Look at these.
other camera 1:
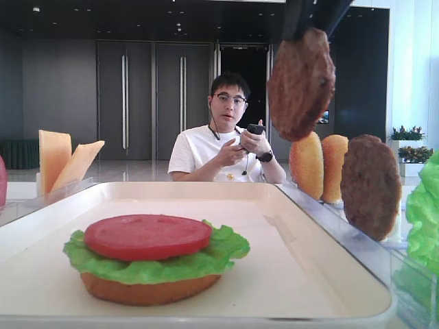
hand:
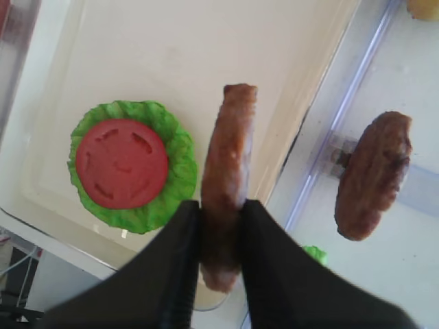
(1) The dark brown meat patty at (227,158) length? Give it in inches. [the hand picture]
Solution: around 3 in
